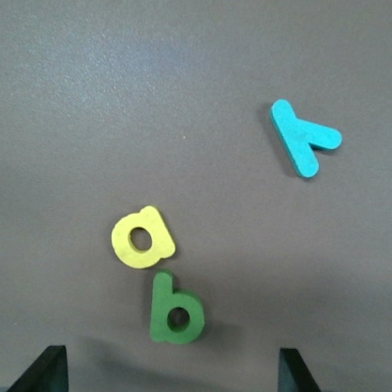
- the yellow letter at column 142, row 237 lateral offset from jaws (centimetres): left by 1.6
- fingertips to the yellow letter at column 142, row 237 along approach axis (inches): 0.3
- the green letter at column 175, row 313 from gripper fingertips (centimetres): 2.0
